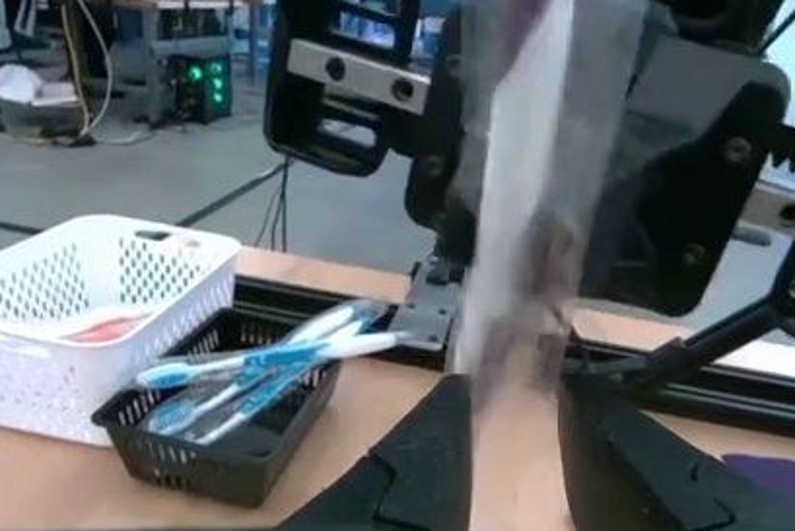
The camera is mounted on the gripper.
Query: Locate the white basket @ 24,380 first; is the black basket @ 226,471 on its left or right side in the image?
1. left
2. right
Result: 2.
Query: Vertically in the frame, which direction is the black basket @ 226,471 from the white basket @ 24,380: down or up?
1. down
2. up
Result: 1.
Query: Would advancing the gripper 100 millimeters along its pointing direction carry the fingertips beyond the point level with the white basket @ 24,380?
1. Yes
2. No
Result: 2.
